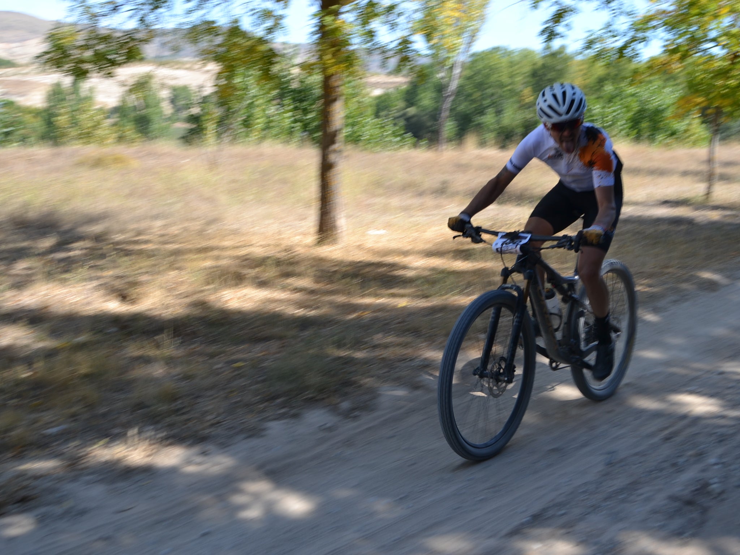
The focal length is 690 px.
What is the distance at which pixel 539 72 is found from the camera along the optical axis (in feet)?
170

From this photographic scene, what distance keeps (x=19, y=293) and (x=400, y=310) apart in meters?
4.17

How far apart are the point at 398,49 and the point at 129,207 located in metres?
6.29

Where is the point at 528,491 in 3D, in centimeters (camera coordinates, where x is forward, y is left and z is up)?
(357, -83, -112)

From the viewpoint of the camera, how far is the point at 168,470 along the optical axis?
13.1ft

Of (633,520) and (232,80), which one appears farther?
(232,80)

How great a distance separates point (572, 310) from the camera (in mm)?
4360

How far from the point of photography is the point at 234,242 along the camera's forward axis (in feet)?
32.9

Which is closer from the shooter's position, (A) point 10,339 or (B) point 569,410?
(B) point 569,410

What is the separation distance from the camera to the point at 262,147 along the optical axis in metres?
20.5

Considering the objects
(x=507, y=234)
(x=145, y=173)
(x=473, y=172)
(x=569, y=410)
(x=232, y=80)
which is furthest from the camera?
(x=473, y=172)

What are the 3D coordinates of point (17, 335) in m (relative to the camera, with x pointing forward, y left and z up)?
(6.32, 3.24, -0.53)

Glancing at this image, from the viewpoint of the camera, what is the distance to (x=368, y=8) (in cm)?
736

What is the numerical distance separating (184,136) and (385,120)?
12349mm

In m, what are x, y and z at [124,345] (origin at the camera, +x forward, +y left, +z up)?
(6.10, 2.18, -0.61)

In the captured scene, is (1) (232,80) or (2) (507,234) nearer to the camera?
(2) (507,234)

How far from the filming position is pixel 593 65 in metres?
11.5

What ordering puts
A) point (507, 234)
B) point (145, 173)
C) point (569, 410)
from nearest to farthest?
point (507, 234), point (569, 410), point (145, 173)

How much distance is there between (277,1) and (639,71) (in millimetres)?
6892

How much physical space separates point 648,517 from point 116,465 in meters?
2.92

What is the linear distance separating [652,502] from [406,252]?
6.69 meters

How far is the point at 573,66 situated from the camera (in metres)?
44.6

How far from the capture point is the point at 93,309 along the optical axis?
23.2 feet
